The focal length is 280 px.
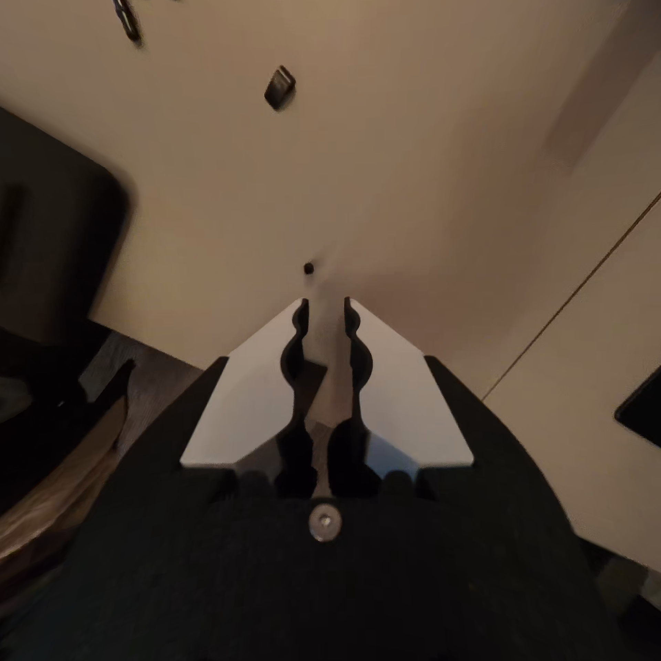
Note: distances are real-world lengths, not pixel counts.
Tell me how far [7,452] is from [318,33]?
0.447 metres

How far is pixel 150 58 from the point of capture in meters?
0.126

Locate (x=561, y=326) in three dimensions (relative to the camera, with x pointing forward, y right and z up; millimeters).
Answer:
(191, 159, 3)

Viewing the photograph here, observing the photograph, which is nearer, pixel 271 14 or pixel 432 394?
pixel 432 394

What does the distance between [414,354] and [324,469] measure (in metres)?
0.167

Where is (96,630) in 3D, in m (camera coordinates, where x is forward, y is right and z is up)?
(0.038, -0.032, -0.042)

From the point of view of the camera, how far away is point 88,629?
0.038m

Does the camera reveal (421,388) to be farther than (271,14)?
No

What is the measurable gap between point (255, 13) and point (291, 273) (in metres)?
0.116

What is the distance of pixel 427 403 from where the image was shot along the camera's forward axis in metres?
0.078

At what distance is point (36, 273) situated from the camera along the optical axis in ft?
0.440

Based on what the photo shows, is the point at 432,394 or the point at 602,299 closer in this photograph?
the point at 432,394

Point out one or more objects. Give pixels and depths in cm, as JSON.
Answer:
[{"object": "small black pin", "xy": [308, 268], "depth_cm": 15.4}, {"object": "pale table", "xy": [411, 161], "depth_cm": 15.0}]

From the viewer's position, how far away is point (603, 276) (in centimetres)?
18.2

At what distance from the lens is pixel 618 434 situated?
230 mm

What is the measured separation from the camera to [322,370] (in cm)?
18.5

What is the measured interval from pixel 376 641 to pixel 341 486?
196 mm

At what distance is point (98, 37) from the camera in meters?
0.122
